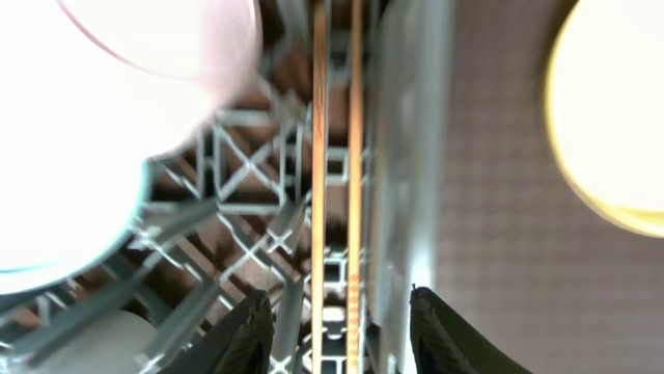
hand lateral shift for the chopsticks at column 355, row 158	Right by 13mm.
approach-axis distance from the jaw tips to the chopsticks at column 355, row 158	123mm.
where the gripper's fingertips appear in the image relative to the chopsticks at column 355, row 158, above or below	Below.
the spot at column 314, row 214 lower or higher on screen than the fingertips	Higher.
